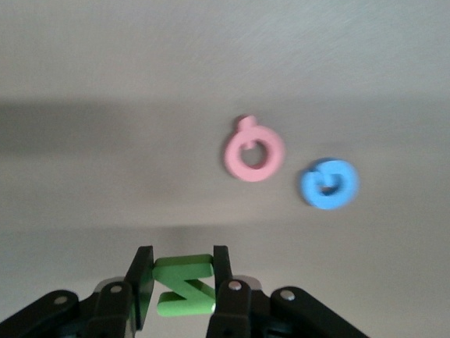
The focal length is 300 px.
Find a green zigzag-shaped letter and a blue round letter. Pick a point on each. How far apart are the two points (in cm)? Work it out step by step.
Green zigzag-shaped letter: pixel (183, 285), depth ≈ 15.0 cm
Blue round letter: pixel (329, 184), depth ≈ 18.1 cm
Difference in the image plane ≈ 9.8 cm
Depth difference = 18.1 − 15.0 = 3.1 cm
Straight-line distance = √(difference in the image plane² + depth difference²) = √(9.8² + 3.1²) = 10.3 cm
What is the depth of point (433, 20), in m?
0.169
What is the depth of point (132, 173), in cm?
17.8
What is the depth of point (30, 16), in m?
0.153
